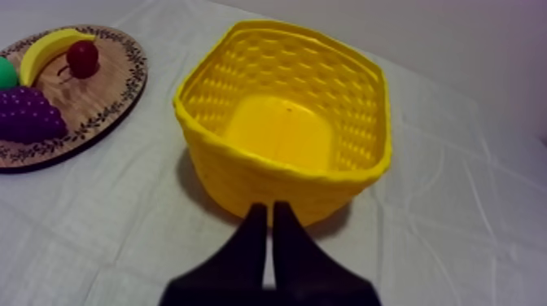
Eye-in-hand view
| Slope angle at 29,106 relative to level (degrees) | 25 |
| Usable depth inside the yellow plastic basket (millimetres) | 103 |
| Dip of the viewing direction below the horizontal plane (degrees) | 47 |
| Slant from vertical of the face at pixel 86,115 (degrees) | 82 |
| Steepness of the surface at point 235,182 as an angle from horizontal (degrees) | 81 |
